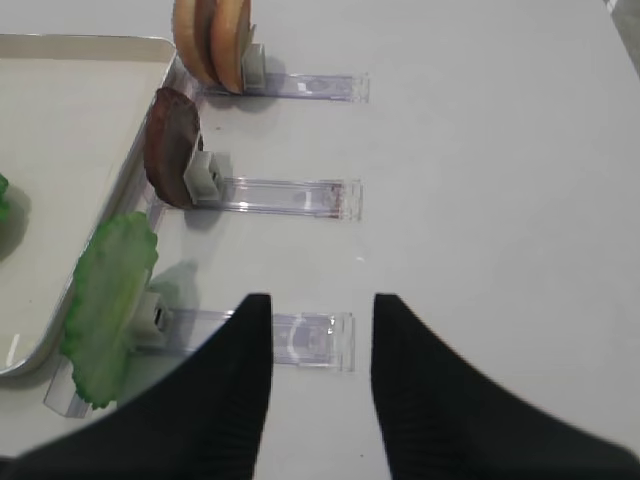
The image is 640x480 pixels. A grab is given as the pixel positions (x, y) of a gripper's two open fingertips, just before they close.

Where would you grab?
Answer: [[62, 285], [151, 287]]

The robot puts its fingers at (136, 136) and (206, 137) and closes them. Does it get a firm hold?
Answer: Yes

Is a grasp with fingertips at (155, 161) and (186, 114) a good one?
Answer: No

